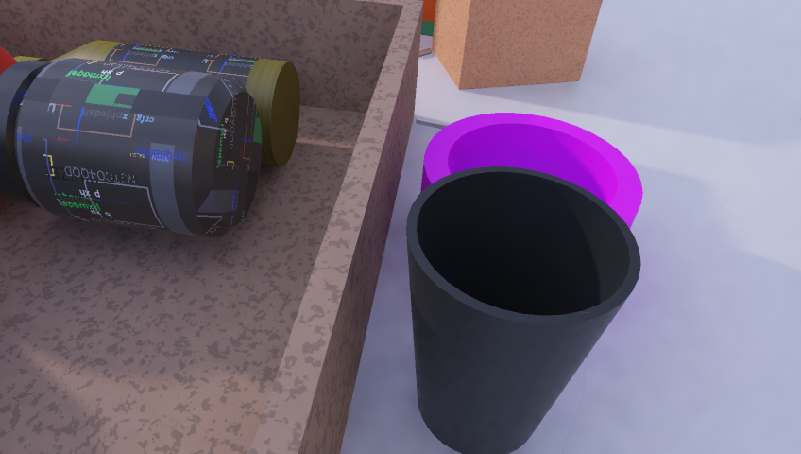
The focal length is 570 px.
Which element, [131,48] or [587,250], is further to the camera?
[131,48]

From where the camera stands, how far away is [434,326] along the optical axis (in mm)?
161

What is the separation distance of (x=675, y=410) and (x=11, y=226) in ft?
1.006

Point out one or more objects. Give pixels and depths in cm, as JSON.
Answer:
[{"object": "cup", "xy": [515, 268], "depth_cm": 20.7}]

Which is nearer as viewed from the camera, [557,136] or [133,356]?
[133,356]

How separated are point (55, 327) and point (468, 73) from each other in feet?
0.967

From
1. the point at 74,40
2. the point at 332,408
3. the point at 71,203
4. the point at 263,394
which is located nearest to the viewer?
the point at 332,408

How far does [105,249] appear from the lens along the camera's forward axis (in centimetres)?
26.6

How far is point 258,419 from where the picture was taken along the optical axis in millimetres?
206

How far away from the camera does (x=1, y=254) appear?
0.260 metres

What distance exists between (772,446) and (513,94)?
0.892 ft

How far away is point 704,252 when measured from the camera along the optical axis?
29.4 cm

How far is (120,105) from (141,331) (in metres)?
0.091

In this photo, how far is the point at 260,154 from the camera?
284mm

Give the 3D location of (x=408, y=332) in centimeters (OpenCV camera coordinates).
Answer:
(0.3, 4.5, 24.4)

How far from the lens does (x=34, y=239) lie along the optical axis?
268 mm

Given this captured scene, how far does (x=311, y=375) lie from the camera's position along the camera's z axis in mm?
138

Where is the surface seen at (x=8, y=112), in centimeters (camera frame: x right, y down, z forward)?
(-15.7, -4.6, 22.9)
